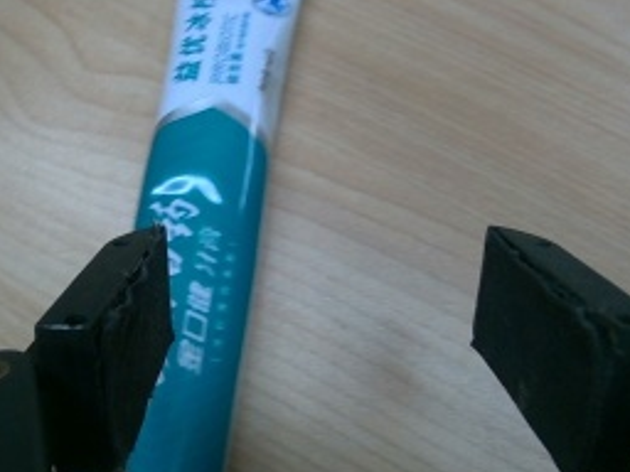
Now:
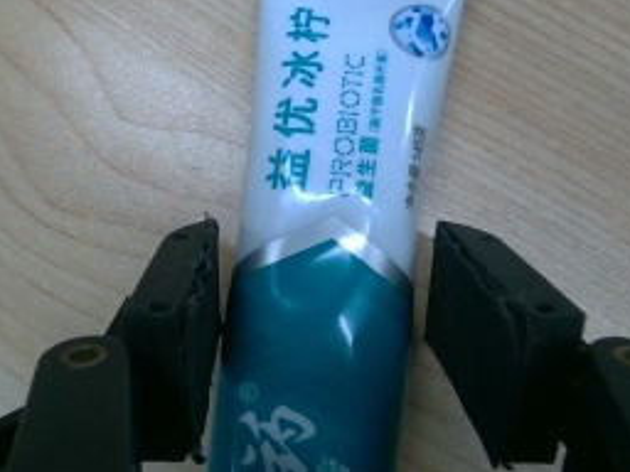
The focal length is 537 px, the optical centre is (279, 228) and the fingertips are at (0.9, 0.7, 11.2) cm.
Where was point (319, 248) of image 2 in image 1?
[205, 112]
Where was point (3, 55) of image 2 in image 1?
[9, 35]
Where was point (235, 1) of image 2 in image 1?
[164, 3]
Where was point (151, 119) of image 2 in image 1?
[106, 68]
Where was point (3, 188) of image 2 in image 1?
[3, 111]
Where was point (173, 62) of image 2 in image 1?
[122, 36]
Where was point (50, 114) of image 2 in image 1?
[38, 67]
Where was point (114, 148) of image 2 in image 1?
[80, 85]
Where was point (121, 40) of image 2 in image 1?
[89, 25]
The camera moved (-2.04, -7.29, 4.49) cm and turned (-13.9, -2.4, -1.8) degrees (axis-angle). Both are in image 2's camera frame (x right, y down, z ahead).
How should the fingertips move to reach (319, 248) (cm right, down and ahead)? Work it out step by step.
Same point in image 1: (205, 112)
Lens distortion: small
Without the rotation = (205, 112) rotated by (13.9, 2.4, 1.8) degrees = (229, -36)
Disparity in y = -36 - 248 = -284 px
Pixels from centre = -36 - 228 = -264 px
Depth = (focal length * move down - pixels from centre * move ahead) / disparity = (537 * (-7.29) - (-264) * 4.49) / (-284) = (-3914.73 - (-1185.36)) / (-284) = -2729.37 / (-284) = 9.6 cm
Right of the camera = (x - centre x) * depth / focal length = (319 - 279) * 9.6 / 537 = 0.7 cm
Down from the camera = (y - centre y) * depth / focal length = (248 - 228) * 9.6 / 537 = 0.4 cm
Offset = (right, down, depth) - fingertips = (0.7, 0.4, 9.6) - (0.9, 0.7, 11.2) = (-0.2, -0.3, -1.6) cm
Would the fingertips close on that exact spot? yes
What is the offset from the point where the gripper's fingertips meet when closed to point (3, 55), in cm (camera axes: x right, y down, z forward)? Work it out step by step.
Same point in image 1: (9, 35)
Lens distortion: small
Without the rotation = (9, 35) rotated by (13.9, 2.4, 1.8) degrees = (13, -133)
Disparity in y = -133 - 55 = -188 px
Pixels from centre = -133 - 228 = -361 px
Depth = (focal length * move down - pixels from centre * move ahead) / disparity = (537 * (-7.29) - (-361) * 4.49) / (-188) = (-3914.73 - (-1620.89)) / (-188) = -2293.84 / (-188) = 12.2 cm
Right of the camera = (x - centre x) * depth / focal length = (3 - 279) * 12.2 / 537 = -6.3 cm
Down from the camera = (y - centre y) * depth / focal length = (55 - 228) * 12.2 / 537 = -3.9 cm
Offset = (right, down, depth) - fingertips = (-6.3, -3.9, 12.2) - (0.9, 0.7, 11.2) = (-7.2, -4.6, 1.0) cm
Would the fingertips close on that exact spot? no
